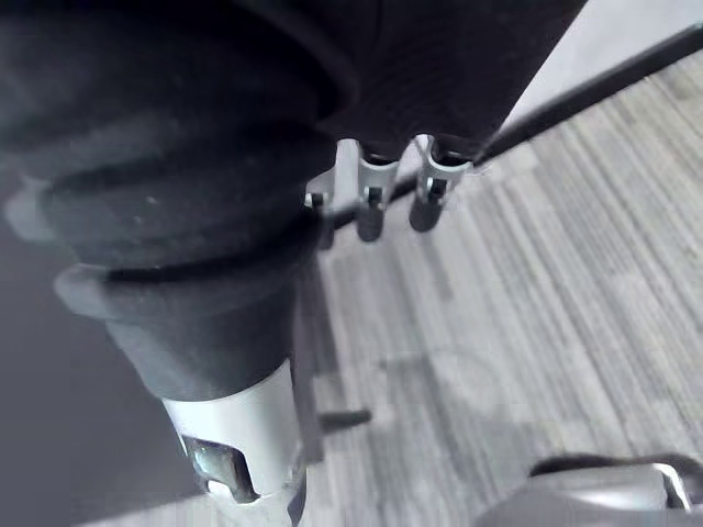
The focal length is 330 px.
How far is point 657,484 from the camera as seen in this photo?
15.66 inches

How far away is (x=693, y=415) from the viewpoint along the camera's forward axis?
0.413 metres

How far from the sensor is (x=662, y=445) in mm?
420

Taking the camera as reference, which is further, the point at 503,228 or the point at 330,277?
the point at 330,277

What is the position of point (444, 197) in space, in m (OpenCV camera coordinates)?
(0.046, -0.036, 0.149)

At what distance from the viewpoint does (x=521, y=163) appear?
2.007 ft

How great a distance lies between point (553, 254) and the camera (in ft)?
1.789

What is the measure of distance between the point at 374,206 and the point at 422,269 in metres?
0.508

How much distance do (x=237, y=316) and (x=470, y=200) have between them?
0.659 meters

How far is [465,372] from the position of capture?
1.848 feet

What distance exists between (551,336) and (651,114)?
39.4cm

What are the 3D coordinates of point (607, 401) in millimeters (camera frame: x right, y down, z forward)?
(371, 173, 461)

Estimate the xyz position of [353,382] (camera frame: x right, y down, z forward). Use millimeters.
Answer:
(23, 209, 659)

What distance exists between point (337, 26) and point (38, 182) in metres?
0.048

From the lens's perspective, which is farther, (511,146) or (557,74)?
(511,146)

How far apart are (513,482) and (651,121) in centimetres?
60.5

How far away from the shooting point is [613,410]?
45.5cm

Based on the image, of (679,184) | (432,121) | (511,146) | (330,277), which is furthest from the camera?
(330,277)

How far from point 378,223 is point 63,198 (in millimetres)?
147

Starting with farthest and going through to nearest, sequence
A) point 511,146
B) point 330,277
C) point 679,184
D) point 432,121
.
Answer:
point 330,277 → point 511,146 → point 679,184 → point 432,121

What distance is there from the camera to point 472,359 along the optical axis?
1.846 ft

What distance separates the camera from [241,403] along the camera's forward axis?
0.068 m

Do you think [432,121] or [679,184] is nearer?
[432,121]
